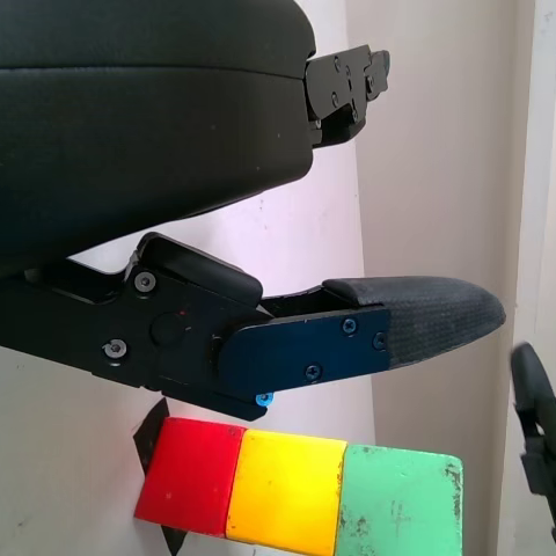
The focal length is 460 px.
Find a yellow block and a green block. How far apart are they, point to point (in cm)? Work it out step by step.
Yellow block: at (286, 492), depth ~ 20.1 cm
Green block: at (402, 495), depth ~ 19.3 cm
Gap across the image ~ 4.9 cm
Depth gap = 20.1 - 19.3 = 0.8 cm
Straight-line distance = sqrt(gap across the image**2 + depth gap**2) = sqrt(4.9**2 + 0.8**2) = 5.0 cm
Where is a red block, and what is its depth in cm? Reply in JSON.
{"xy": [185, 495], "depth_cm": 21.0}
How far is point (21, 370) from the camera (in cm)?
15.7
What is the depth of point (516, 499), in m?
0.699
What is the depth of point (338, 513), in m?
0.194
